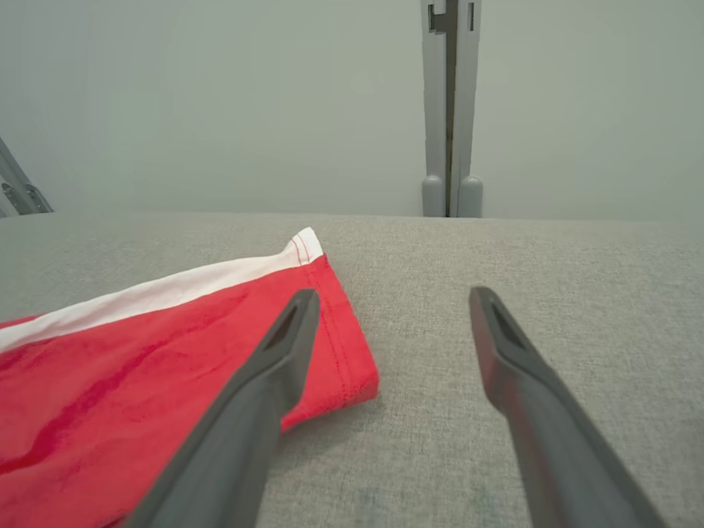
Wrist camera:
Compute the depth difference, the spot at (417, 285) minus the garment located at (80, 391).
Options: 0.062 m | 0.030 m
0.062 m
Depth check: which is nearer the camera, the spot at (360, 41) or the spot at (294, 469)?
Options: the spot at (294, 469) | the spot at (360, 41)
the spot at (294, 469)
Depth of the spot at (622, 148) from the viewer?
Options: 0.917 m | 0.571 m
0.571 m
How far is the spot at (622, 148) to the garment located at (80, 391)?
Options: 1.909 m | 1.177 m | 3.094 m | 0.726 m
0.726 m
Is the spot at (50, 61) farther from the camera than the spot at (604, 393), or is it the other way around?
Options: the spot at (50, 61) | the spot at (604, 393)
the spot at (50, 61)
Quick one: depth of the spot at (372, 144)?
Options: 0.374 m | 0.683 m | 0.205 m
0.683 m
